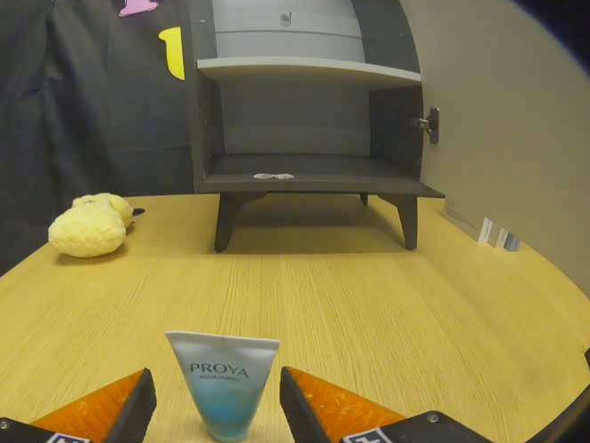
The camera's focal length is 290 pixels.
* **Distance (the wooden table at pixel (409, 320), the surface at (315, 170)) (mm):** 294
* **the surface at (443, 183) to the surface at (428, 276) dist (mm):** 152
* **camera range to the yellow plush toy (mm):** 379
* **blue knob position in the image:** Blue knob not found.
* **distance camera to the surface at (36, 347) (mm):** 195
